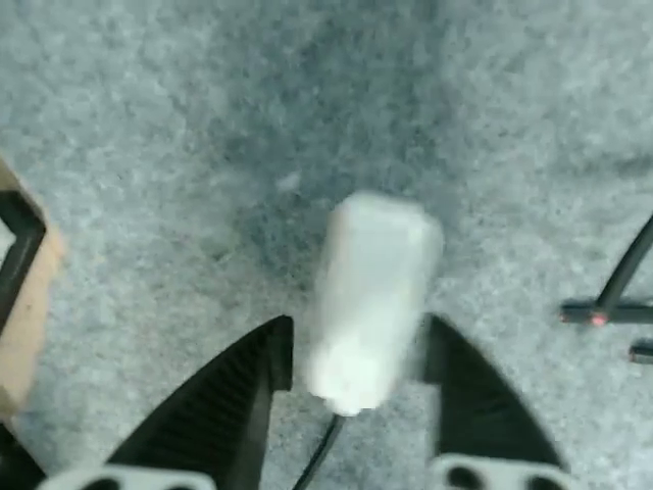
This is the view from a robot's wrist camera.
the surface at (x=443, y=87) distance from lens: 12.0 cm
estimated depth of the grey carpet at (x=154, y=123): 12.1 cm
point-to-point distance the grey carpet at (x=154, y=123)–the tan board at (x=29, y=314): 6.6 cm
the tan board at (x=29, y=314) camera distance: 13.2 cm
